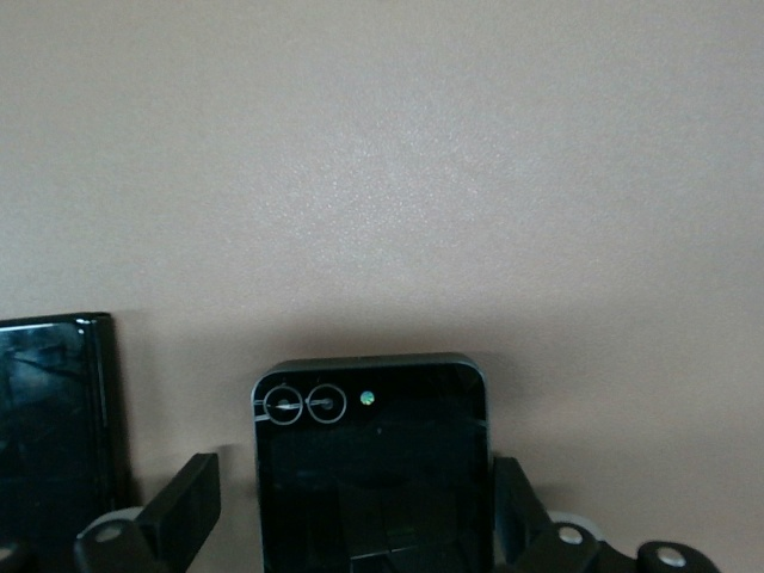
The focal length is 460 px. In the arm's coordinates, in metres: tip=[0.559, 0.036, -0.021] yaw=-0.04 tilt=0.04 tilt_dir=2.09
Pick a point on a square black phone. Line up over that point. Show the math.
Square black phone: at (370, 470)
Going straight down, the gripper lands at: (356, 466)
Gap right in the picture ≈ 0.007 m
Gap up in the picture ≈ 0.011 m
Picture right, in the arm's axes = (cos(yaw), sin(yaw)) = (cos(-0.04), sin(-0.04)) = (0.999, -0.040)
Picture up, in the arm's axes = (-sin(yaw), cos(yaw)) = (0.040, 0.999)
Move = gap right × picture right + gap up × picture up = 0.007 × (0.999, -0.040) + 0.011 × (0.040, 0.999) = (0.007, 0.011) m
Target = tip + move = (0.559, 0.036) + (0.007, 0.011) = (0.566, 0.047) m
Distance to move = √(0.007² + 0.011²) = 0.013 m
Lined up already (within 0.02 m)? 0.013 < 0.02, so yes
